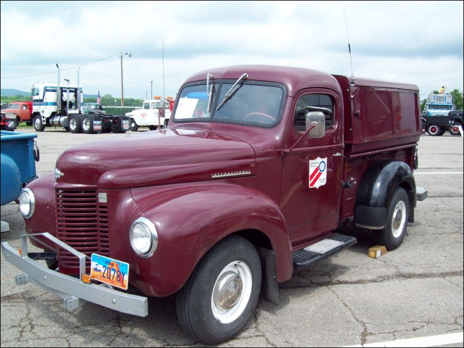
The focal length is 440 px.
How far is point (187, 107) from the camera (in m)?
4.566
